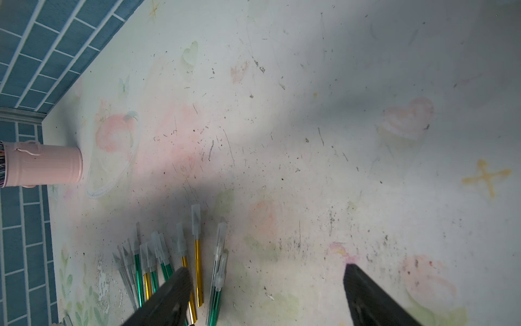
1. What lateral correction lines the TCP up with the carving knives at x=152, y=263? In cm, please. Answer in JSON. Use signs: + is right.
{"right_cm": -19.8}
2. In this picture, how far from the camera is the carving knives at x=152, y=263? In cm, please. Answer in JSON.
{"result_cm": 32.7}
